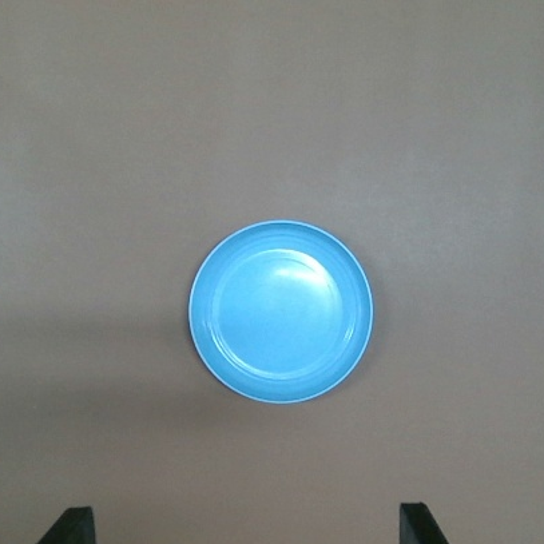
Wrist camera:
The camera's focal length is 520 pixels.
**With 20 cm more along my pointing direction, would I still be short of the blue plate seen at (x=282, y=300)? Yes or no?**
Yes

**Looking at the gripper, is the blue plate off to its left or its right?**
Right

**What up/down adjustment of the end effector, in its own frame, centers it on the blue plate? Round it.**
4 cm up

